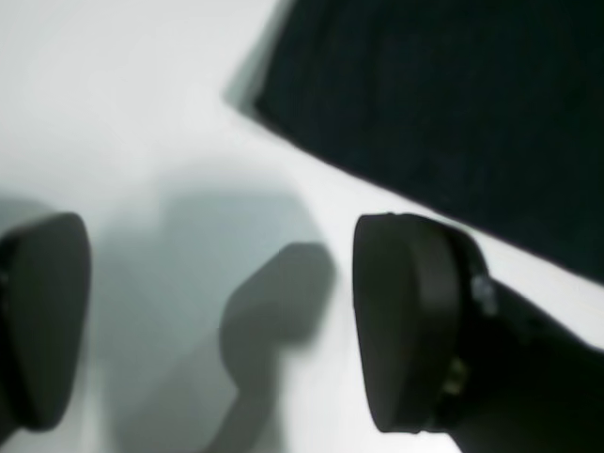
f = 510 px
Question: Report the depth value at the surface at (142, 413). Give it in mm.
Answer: 129

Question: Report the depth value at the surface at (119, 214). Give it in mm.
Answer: 137

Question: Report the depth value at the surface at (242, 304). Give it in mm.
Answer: 140

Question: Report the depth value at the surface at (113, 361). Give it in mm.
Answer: 130

